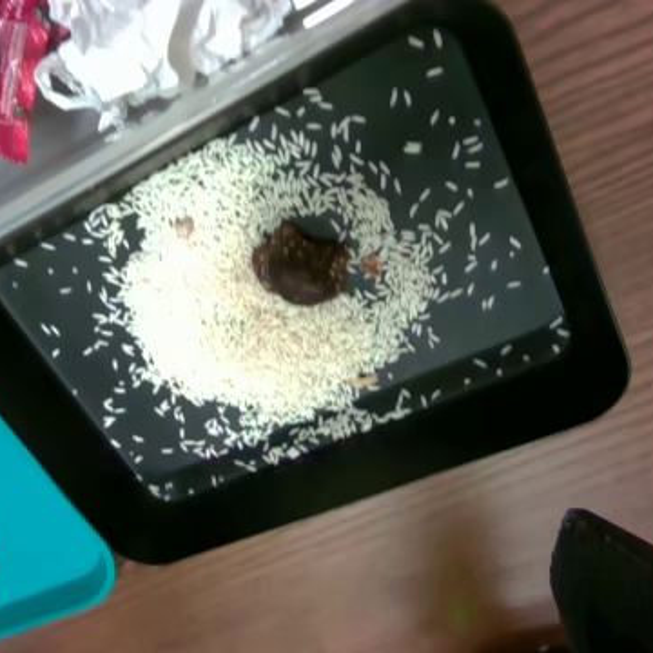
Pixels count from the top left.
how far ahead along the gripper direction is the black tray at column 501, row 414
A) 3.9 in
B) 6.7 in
B)
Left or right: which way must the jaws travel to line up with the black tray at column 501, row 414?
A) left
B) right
B)
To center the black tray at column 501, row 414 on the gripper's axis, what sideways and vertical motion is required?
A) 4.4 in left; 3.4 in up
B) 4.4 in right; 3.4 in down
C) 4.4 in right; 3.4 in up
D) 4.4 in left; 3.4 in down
B)
